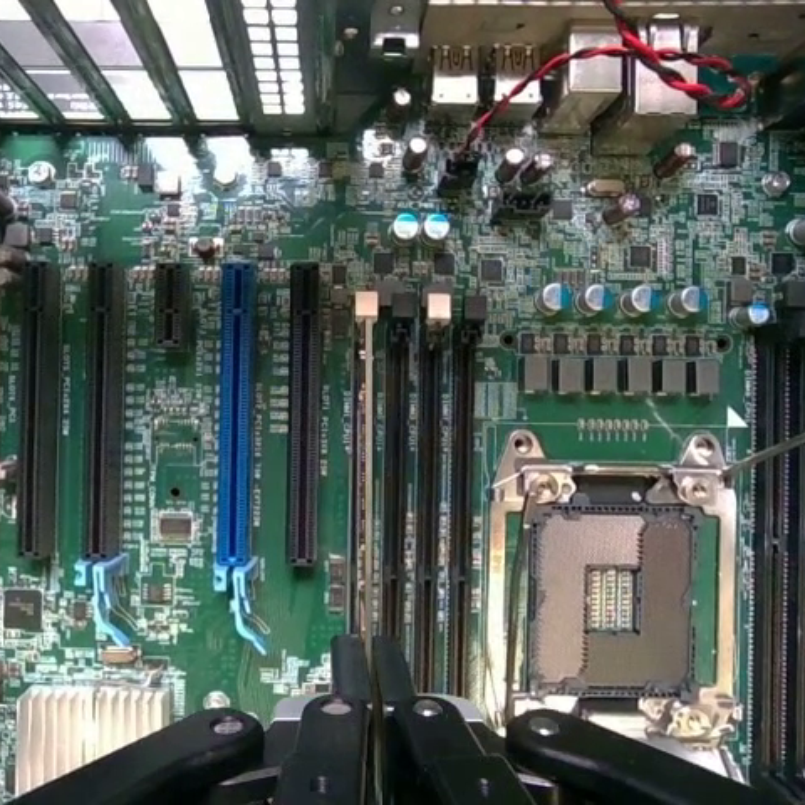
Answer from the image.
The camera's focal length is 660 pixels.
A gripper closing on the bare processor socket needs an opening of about 4.7 cm.
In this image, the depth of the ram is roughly 19.8 cm.
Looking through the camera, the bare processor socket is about 20.2 cm away.
